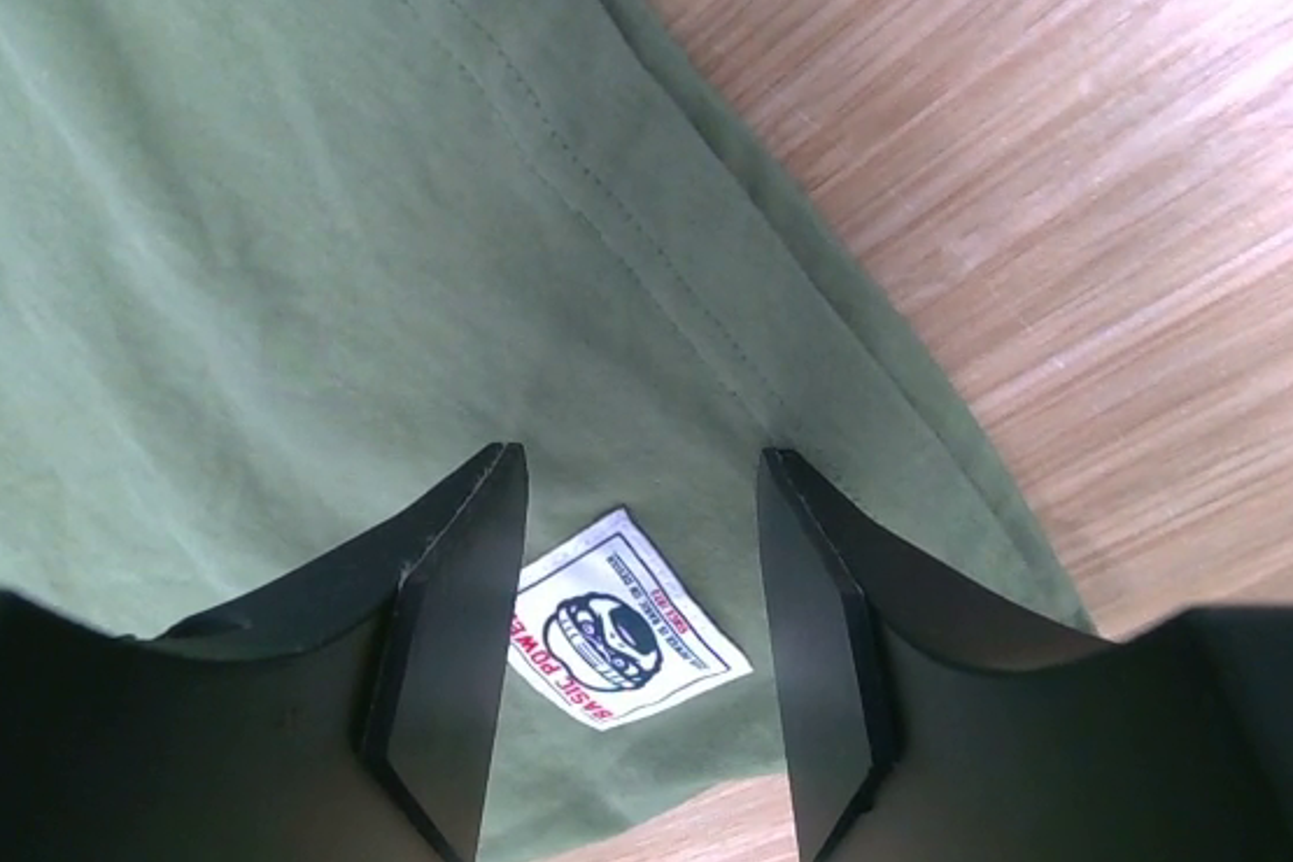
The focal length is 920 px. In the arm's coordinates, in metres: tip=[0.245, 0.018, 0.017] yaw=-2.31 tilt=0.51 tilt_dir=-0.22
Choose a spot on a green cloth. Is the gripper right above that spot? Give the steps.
Green cloth: pixel (320, 178)
Where the gripper would land: (649, 448)
Offset right in the picture ≈ -0.055 m
Offset up in the picture ≈ 0.043 m
Picture right, in the arm's axes = (cos(yaw), sin(yaw)) = (cos(-2.31), sin(-2.31)) = (-0.674, -0.739)
Picture up, in the arm's axes = (-sin(yaw), cos(yaw)) = (0.739, -0.674)
Move = offset right × picture right + offset up × picture up = -0.055 × (-0.674, -0.739) + 0.043 × (0.739, -0.674) = (0.069, 0.012) m
Goal = tip + move = (0.245, 0.018) + (0.069, 0.012) = (0.314, 0.030) m
Length of the move = √(0.069² + 0.012²) = 0.070 m
Lined up (within 0.02 m)? 0.070 ≥ 0.02, so no
